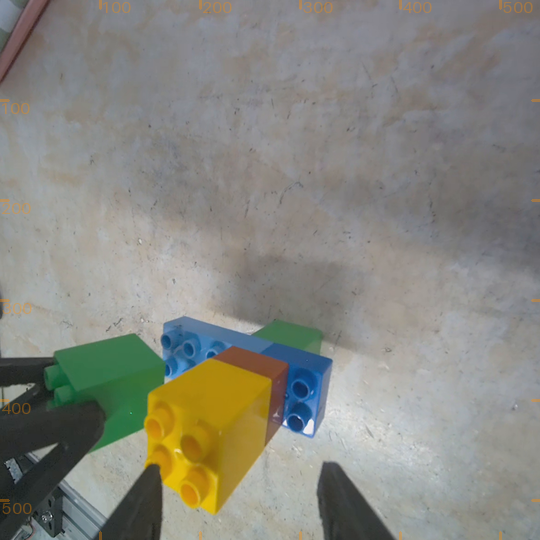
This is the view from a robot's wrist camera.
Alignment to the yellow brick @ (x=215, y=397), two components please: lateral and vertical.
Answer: Left: 1.2 cm, up: 0.6 cm.
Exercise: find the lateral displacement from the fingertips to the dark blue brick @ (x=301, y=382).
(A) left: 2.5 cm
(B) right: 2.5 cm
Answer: B
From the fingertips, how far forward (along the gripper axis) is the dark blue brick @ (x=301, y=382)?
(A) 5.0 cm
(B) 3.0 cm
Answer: A
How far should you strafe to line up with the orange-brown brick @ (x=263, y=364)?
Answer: Right: 0.7 cm.
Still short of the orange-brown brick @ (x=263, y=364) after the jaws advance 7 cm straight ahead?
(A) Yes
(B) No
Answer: B
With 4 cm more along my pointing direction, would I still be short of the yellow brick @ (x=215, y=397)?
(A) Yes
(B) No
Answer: B
